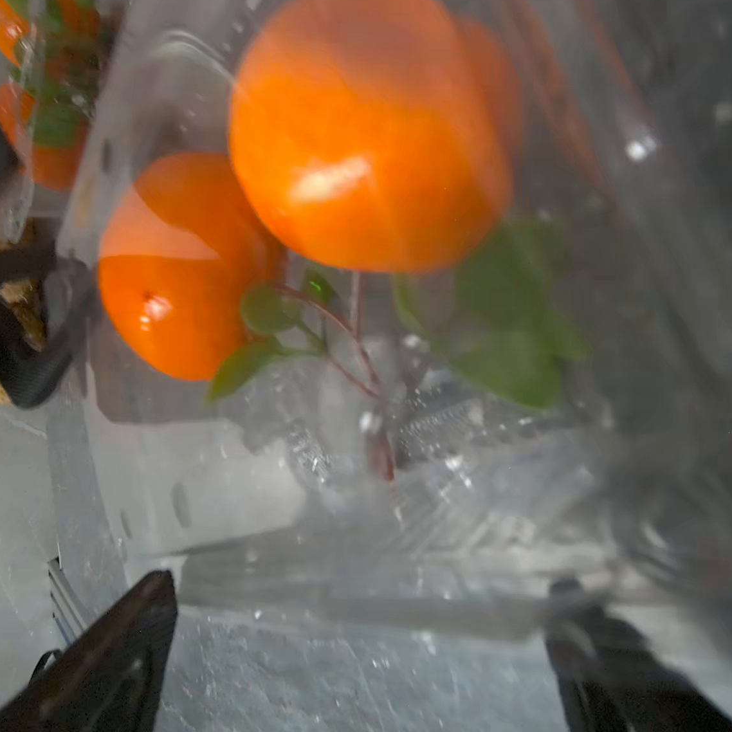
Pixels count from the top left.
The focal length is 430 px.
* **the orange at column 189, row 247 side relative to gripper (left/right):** left
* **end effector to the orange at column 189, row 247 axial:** 0.055m
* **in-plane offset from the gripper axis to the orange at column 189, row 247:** left by 0.050m, up by 0.057m
